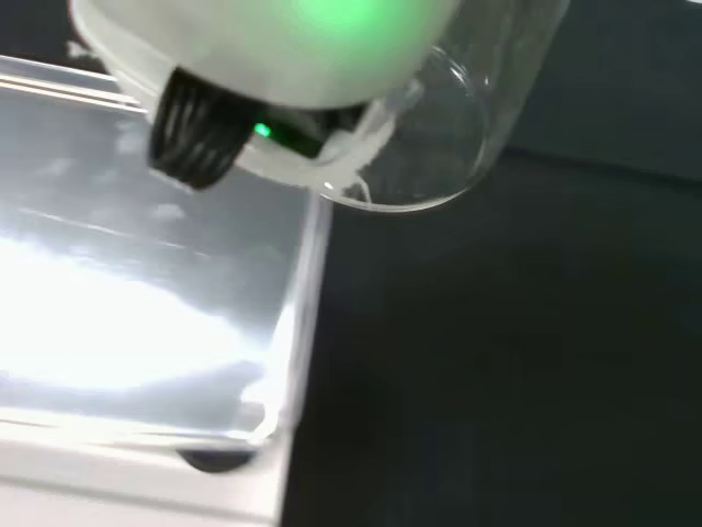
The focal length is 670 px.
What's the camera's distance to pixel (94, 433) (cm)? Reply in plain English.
19.1 centimetres, roughly.
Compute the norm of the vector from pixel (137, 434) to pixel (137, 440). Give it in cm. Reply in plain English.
Straight line: 0.2 centimetres.
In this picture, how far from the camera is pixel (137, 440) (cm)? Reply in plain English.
Roughly 19.2 centimetres.
